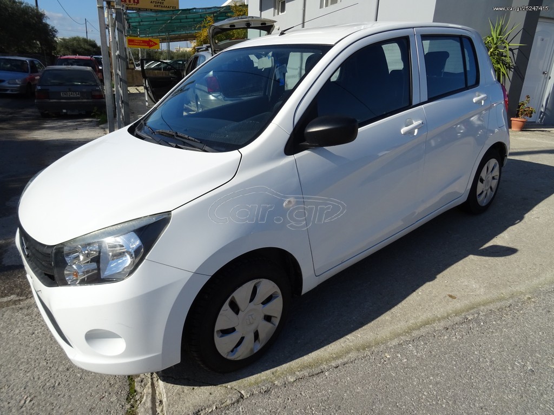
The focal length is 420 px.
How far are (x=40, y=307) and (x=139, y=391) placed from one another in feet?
2.34

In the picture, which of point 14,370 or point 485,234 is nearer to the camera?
point 14,370

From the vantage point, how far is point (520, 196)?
5180 millimetres

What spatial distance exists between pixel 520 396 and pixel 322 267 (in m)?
1.25

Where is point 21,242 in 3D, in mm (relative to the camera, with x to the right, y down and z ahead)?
(-1477, 202, 2436)

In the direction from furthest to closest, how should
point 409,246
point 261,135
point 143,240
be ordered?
point 409,246
point 261,135
point 143,240

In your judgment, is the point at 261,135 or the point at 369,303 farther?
the point at 369,303

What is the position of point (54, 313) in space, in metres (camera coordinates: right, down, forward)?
(-1.06, 0.50, 2.01)

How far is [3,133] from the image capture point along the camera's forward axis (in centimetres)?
897

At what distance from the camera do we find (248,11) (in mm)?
17859

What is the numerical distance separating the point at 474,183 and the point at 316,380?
2703 millimetres

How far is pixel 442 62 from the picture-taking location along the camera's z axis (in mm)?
3535

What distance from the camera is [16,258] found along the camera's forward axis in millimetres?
3719

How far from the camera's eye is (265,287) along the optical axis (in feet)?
7.70

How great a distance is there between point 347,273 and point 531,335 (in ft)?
4.33

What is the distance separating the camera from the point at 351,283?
3.30 m

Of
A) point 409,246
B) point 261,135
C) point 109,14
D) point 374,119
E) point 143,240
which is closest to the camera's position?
point 143,240

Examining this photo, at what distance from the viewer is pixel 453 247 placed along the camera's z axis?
386cm

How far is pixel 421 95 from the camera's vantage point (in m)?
3.20

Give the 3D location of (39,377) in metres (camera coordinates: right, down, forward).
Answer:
(-1.36, 0.97, 2.40)

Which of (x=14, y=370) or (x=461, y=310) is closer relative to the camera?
(x=14, y=370)

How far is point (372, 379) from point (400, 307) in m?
0.76

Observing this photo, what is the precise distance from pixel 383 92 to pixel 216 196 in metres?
1.58
